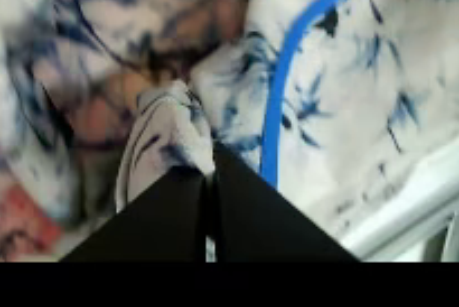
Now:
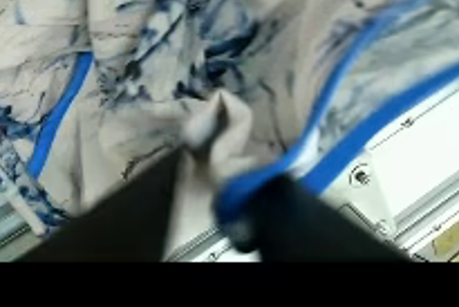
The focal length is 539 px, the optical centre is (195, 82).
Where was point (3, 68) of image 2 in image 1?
[46, 259]
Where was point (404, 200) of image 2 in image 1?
out of view
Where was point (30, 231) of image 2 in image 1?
out of view
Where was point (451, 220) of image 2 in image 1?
out of view
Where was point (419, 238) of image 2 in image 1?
out of view
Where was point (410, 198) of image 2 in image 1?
out of view
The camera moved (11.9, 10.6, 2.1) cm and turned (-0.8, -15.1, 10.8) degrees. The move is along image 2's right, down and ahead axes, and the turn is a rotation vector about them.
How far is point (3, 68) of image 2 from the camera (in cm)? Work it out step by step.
Same point in image 1: (46, 259)
Lens distortion: small
Corrected for the turn = (46, 259) rotated by (0.8, 15.1, -10.8) degrees = (225, 257)
Shift in x = 225 - 3 = 222 px
Pixels from centre = 225 - 195 = 30 px
Depth = (focal length · move right - pixels from centre · move ahead) / shift = (539 · 11.9 - 30 · 2.1) / 222 = (6414.1 - 63) / 222 = 6351.1 / 222 = 28.6 cm
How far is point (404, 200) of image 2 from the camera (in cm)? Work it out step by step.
Same point in image 1: out of view, so can't triangulate
Estimated depth ≈ 44.8 cm
